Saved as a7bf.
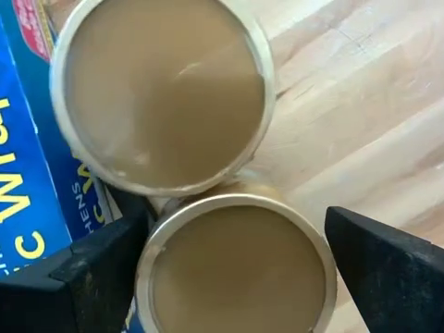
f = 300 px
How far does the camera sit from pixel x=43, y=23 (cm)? 16.0 centimetres
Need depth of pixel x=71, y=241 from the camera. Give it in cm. 13.4 centimetres
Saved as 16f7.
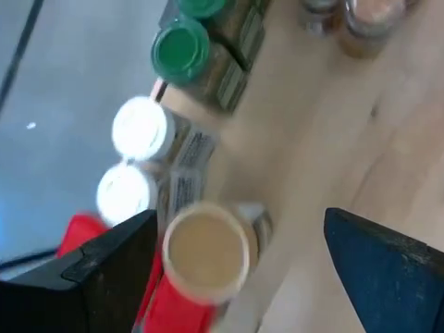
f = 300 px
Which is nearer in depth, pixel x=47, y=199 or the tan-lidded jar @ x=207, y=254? the tan-lidded jar @ x=207, y=254
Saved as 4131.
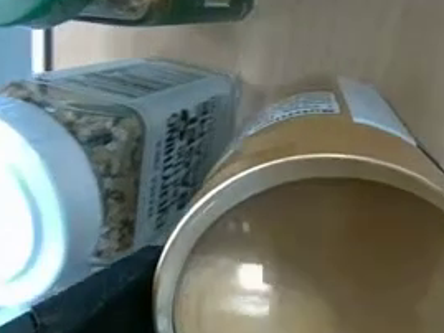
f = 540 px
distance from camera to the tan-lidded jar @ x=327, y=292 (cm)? 8.6 centimetres
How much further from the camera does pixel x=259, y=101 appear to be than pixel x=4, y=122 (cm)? 9.2 centimetres
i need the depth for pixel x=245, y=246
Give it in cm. 8.7 centimetres
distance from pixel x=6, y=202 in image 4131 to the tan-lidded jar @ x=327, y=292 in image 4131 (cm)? 6.1 centimetres
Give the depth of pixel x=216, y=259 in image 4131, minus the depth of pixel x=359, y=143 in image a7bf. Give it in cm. -11.1 centimetres
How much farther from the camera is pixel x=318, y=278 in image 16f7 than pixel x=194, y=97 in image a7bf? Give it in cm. 23.1 centimetres
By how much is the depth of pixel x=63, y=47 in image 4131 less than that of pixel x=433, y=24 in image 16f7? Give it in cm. 7.5 centimetres
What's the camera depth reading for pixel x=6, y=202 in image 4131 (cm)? 10.3 centimetres
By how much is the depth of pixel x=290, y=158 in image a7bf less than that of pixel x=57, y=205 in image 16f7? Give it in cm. 103.0 centimetres
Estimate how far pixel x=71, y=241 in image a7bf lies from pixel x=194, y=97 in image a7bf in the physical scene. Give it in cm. 9.9 centimetres
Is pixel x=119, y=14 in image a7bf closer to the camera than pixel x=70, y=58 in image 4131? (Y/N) Y
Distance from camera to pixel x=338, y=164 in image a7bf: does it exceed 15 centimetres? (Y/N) Y
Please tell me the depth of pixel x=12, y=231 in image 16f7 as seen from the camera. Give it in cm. 130.6 centimetres
